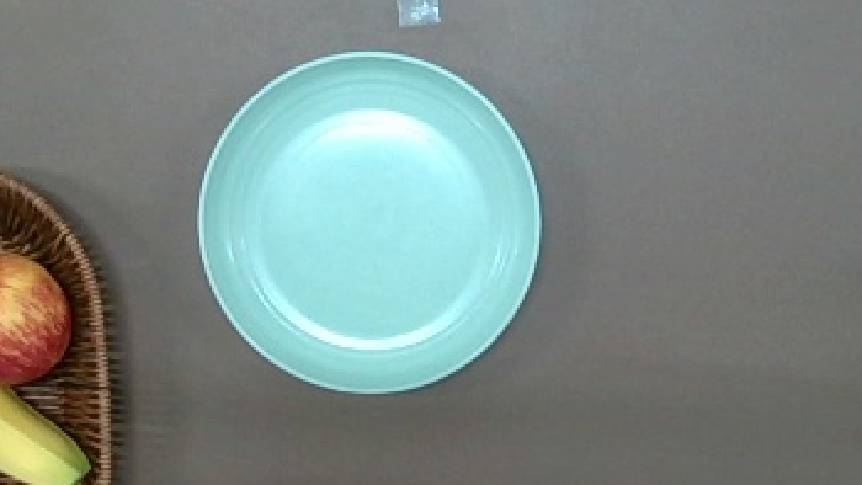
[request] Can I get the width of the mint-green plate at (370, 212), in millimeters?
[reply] About 196 mm.
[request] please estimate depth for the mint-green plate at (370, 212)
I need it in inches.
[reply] 22.3 in from the camera.
